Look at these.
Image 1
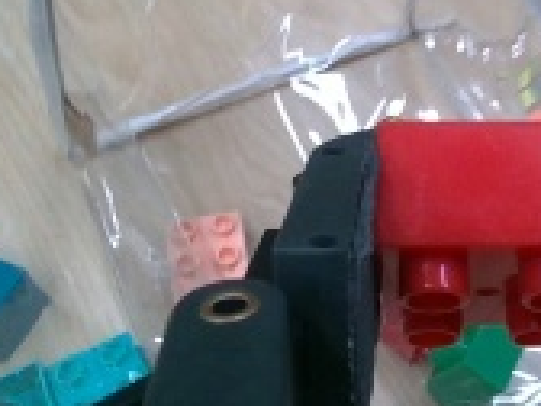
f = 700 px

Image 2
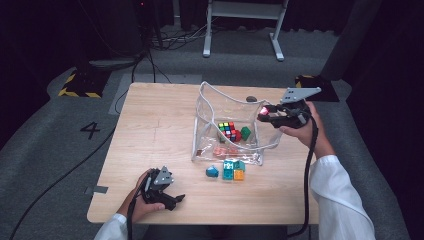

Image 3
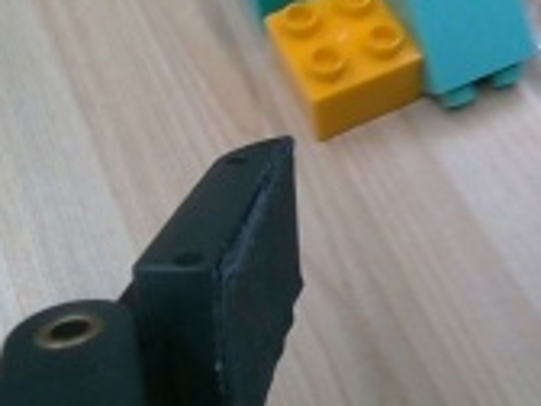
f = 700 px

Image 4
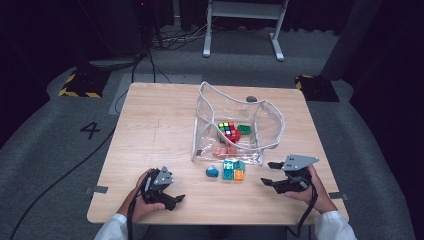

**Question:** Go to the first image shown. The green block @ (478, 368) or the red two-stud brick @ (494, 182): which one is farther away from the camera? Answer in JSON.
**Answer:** {"result": "green block"}

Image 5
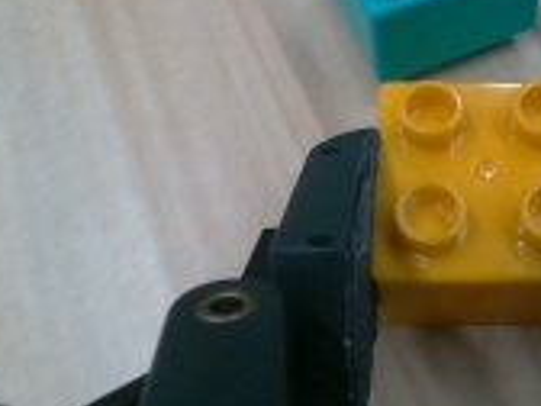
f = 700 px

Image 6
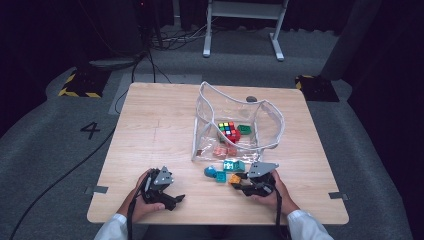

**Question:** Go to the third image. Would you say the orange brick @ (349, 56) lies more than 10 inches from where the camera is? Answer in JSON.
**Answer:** {"result": false}

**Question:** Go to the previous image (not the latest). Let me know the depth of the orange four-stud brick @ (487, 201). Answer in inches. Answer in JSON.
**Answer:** {"result_in": 3.2}

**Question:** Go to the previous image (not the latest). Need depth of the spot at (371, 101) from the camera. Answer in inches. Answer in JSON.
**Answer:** {"result_in": 4.9}

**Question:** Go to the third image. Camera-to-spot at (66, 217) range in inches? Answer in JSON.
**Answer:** {"result_in": 7.4}

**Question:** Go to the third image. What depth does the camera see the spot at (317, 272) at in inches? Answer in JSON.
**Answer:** {"result_in": 6.8}

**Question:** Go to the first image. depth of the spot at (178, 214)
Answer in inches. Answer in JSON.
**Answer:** {"result_in": 13.7}

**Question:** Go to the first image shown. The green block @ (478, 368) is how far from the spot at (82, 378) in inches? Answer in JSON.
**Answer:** {"result_in": 6.0}

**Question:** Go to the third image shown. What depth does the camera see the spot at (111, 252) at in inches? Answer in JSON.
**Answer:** {"result_in": 7.2}

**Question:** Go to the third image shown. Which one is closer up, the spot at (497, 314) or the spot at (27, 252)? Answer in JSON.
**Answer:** {"result": "spot at (497, 314)"}

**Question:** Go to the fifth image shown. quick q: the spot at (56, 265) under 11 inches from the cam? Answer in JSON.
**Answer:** {"result": true}

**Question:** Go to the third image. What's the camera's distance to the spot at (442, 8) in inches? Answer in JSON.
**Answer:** {"result_in": 6.7}

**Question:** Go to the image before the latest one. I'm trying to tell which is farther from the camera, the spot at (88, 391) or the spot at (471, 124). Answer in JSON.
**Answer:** {"result": "spot at (88, 391)"}

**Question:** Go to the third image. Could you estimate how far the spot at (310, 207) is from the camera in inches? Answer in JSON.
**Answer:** {"result_in": 7.1}

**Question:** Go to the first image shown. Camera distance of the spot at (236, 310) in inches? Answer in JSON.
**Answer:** {"result_in": 2.8}

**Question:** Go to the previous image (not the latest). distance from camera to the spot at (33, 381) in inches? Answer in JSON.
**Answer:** {"result_in": 4.5}

